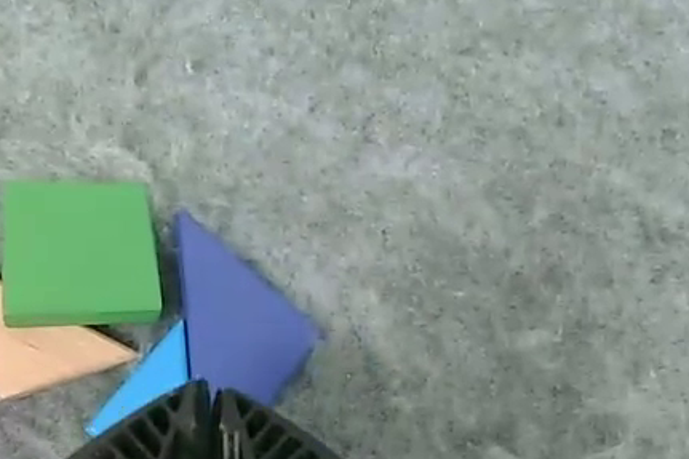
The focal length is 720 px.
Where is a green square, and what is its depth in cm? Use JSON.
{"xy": [80, 250], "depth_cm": 16.9}
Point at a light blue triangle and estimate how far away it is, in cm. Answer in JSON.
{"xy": [162, 371], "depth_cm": 17.0}
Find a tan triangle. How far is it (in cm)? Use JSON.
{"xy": [27, 359], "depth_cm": 16.7}
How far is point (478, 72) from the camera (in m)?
0.215
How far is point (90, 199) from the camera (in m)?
0.174
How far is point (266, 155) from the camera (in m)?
0.197
